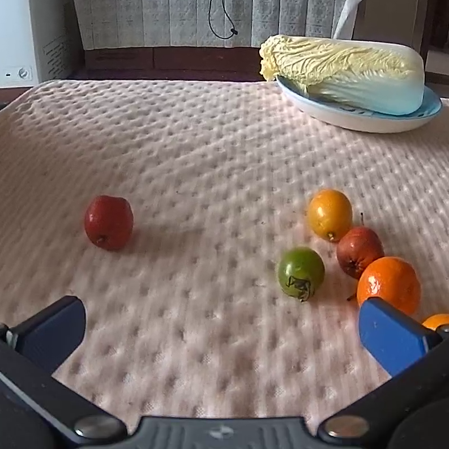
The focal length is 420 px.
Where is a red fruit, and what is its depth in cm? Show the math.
Location: (109, 216)
Opposite edges: (104, 249), (113, 197)
Apparent span = sqrt((113 - 104)^2 + (249 - 197)^2) = 53 px
Physical span: about 3.4 cm
Depth = focal length * physical span / apparent span = 420 * 3.4 / 53 = 26.9 cm
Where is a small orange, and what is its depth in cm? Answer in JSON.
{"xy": [389, 277], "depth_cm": 21.0}
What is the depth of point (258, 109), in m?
0.47
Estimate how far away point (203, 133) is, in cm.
42.0
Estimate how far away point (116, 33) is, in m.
1.70
